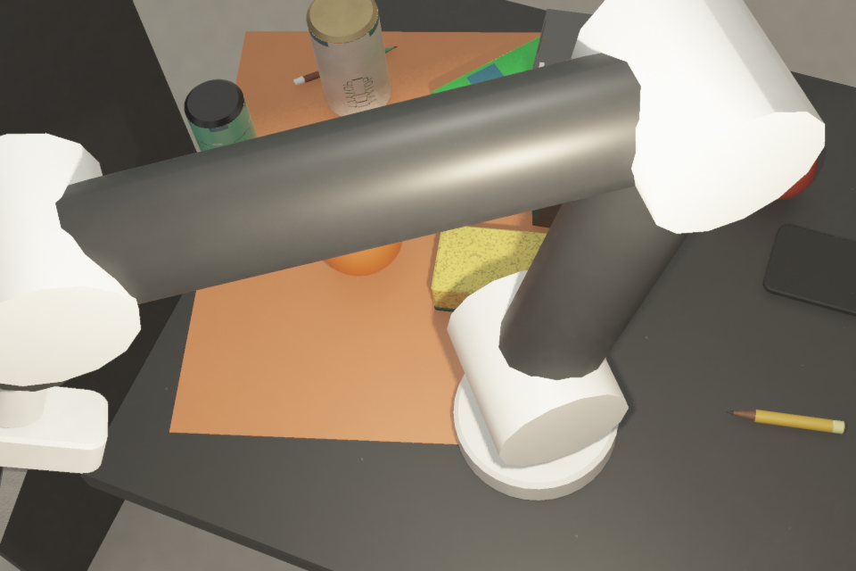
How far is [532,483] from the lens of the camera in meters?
0.97

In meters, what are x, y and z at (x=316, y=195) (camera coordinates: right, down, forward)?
(-0.062, -0.050, 0.675)

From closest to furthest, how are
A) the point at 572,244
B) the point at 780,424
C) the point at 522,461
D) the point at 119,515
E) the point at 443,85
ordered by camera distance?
the point at 572,244 → the point at 522,461 → the point at 780,424 → the point at 443,85 → the point at 119,515

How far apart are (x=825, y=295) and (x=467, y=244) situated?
0.31 m

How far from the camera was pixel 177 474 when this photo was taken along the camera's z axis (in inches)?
40.69

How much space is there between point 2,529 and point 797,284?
67.8 centimetres

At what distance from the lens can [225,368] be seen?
3.535ft

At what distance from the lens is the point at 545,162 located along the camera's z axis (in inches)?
26.30

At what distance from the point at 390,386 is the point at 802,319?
0.36 m

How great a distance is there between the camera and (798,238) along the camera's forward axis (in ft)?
3.56

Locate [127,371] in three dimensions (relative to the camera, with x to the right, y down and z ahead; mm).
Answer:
(-456, 130, 1844)

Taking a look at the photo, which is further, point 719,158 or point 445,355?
point 445,355

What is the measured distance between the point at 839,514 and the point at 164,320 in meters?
1.21

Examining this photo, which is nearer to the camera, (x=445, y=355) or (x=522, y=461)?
(x=522, y=461)

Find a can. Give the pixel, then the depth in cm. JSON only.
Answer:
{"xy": [349, 54], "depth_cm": 111.0}

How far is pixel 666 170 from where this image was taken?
0.64 meters

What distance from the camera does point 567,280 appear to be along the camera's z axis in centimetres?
79.0

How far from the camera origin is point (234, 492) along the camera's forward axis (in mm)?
1022
